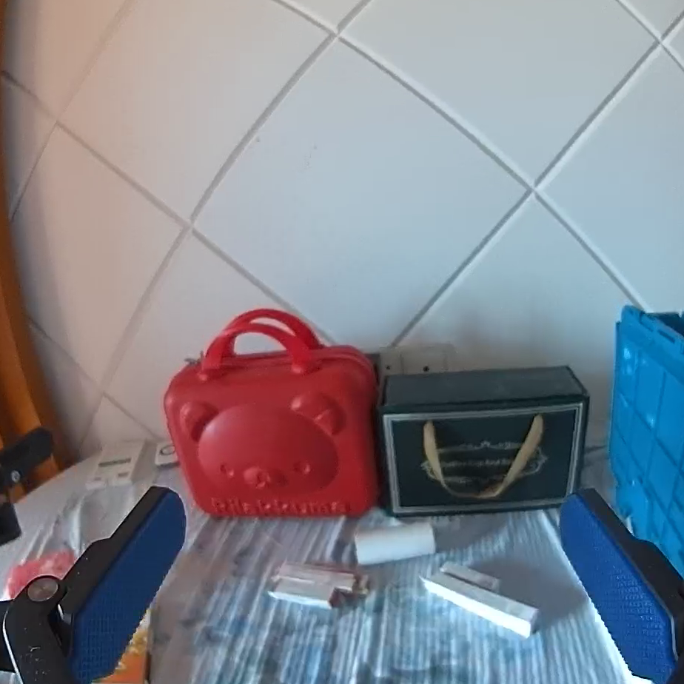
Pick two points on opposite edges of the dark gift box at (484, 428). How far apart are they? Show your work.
Real span ≈ 19.6 cm
Edge pixels: (482, 371), (489, 511)
Span in pixels = √((489 − 482)² + (511 − 371)²) = 140 px
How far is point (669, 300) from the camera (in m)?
0.722
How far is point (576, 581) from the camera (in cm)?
45.5
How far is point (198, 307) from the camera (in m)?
0.788
